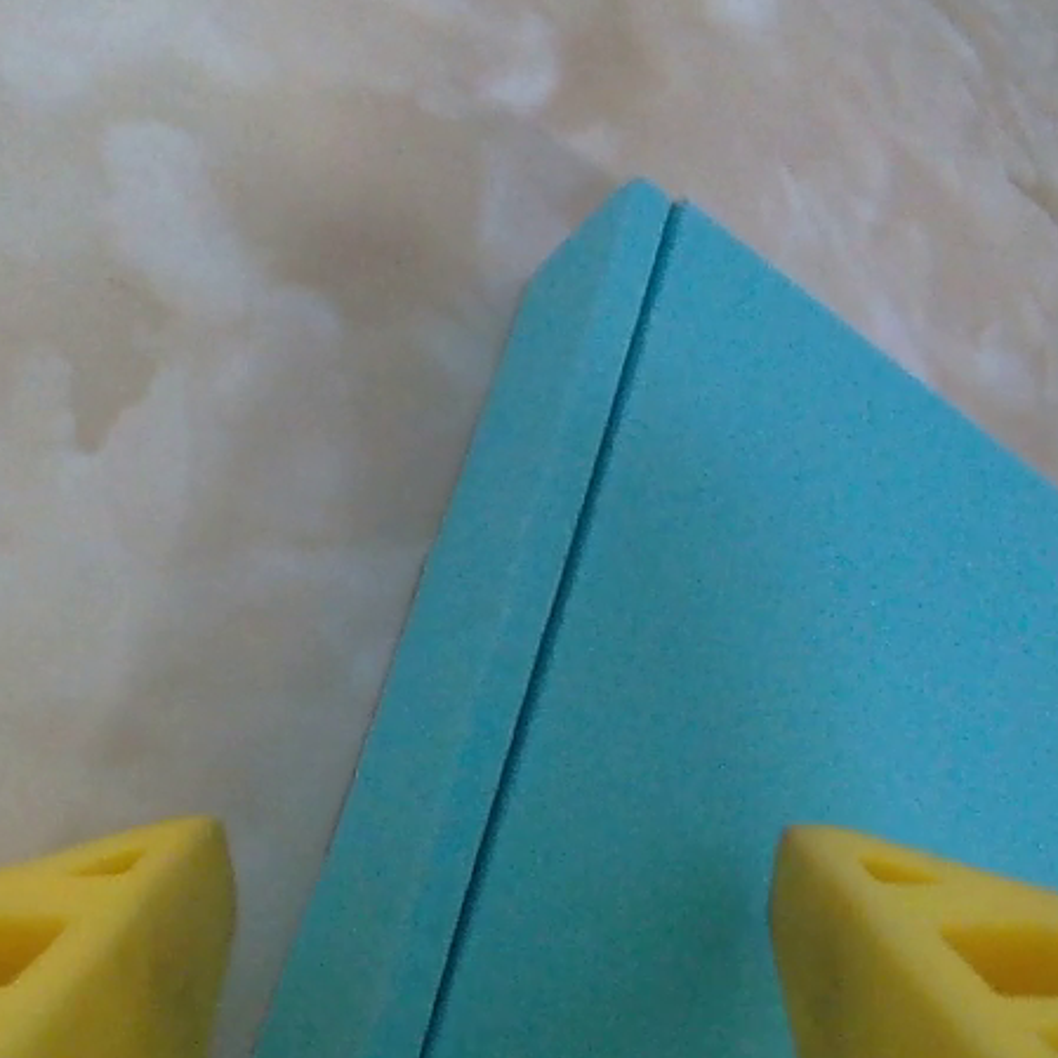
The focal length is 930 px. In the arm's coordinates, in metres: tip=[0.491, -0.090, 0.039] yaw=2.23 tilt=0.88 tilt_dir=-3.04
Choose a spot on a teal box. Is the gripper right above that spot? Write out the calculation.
Teal box: at (741, 594)
Where the gripper would land: (501, 869)
Gap right in the picture ≈ 0.024 m
Gap up in the picture ≈ 0.029 m
Picture right, in the arm's axes = (cos(yaw), sin(yaw)) = (cos(2.23), sin(2.23)) = (-0.612, 0.790)
Picture up, in the arm's axes = (-sin(yaw), cos(yaw)) = (-0.790, -0.612)
Move = gap right * picture right + gap up * picture up = 0.024 * (-0.612, 0.790) + 0.029 * (-0.790, -0.612) = (-0.038, 0.001) m
New position = tip + move = (0.491, -0.090) + (-0.038, 0.001) = (0.453, -0.089) m
Distance to move = sqrt((-0.038)^2 + 0.001^2) = 0.038 m
Lined up (within 0.02 m)? 0.038 >= 0.02, so no
